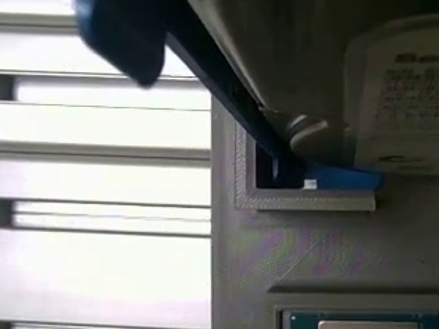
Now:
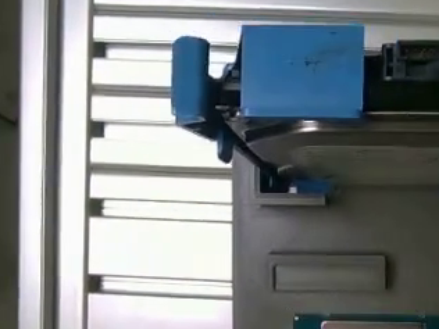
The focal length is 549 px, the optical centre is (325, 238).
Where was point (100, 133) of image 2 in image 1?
[5, 95]
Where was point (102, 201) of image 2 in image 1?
[7, 203]
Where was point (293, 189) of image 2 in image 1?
[311, 183]
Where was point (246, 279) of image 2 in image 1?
out of view
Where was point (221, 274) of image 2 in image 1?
[194, 318]
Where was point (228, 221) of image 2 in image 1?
[204, 234]
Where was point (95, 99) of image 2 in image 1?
out of view
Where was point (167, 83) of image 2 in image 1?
hidden
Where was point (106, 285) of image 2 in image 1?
out of view
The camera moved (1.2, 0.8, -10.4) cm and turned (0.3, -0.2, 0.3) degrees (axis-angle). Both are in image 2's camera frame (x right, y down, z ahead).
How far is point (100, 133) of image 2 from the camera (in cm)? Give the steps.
Same point in image 1: (5, 95)
Lens distortion: small
Without the rotation = (5, 95) rotated by (-0.3, 0.2, -0.3) degrees = (7, 100)
Shift in x = 7 - 100 = -93 px
Pixels from centre = 7 - 325 = -318 px
Depth = (focal length * move right - pixels from centre * move ahead) / shift = (549 * 1.2 - (-318) * (-10.4)) / (-93) = (658.8 - 3307.2) / (-93) = -2648.4 / (-93) = 28.5 cm
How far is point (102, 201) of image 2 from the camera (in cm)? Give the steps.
Same point in image 1: (7, 203)
Lens distortion: small
Without the rotation = (7, 203) rotated by (-0.3, 0.2, -0.3) degrees = (9, 208)
Shift in x = 9 - 102 = -93 px
Pixels from centre = 9 - 325 = -316 px
Depth = (focal length * move right - pixels from centre * move ahead) / shift = (549 * 1.2 - (-316) * (-10.4)) / (-93) = (658.8 - 3286.4) / (-93) = -2627.6 / (-93) = 28.3 cm
